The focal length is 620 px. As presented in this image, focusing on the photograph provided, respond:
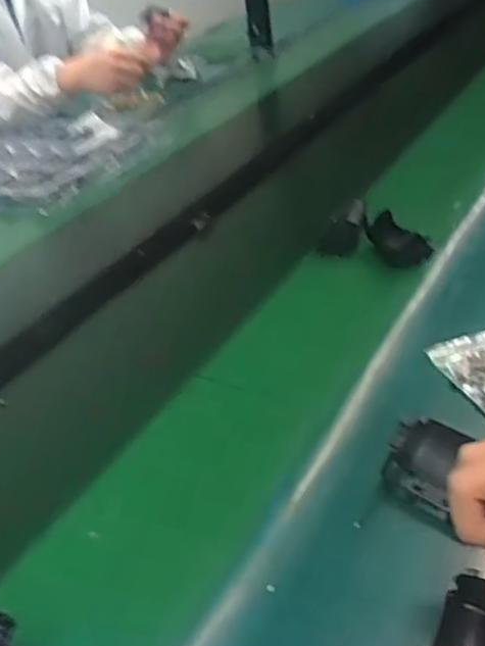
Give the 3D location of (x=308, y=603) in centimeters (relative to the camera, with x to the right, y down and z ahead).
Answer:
(4.1, 17.3, 37.1)

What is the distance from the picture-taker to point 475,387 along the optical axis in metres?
0.47

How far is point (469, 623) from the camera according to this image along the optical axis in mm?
328

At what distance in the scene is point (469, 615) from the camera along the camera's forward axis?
330 mm

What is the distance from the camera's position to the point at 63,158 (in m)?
1.01

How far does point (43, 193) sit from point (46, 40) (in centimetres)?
74.4

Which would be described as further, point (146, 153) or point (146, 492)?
point (146, 153)

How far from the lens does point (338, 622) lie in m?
0.36

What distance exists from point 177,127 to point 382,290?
0.86 m

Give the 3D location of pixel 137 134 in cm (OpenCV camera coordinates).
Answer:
(-16.3, -29.3, 99.1)

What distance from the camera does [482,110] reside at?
130.5 centimetres

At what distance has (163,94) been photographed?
1302 millimetres

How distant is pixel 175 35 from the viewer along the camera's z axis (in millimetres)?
1264

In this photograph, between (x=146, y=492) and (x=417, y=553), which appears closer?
(x=417, y=553)

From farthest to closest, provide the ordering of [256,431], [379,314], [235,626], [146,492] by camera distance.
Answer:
[379,314]
[256,431]
[146,492]
[235,626]

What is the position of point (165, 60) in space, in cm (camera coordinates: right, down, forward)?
(-15.8, -54.4, 133.0)

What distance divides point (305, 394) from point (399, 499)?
0.15 m

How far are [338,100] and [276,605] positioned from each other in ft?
3.78

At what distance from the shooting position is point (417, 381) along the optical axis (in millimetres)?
512

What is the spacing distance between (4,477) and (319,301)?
331mm

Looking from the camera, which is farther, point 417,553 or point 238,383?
point 238,383

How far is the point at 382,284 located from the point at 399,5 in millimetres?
1900

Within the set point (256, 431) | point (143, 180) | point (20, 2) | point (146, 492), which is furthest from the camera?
point (20, 2)
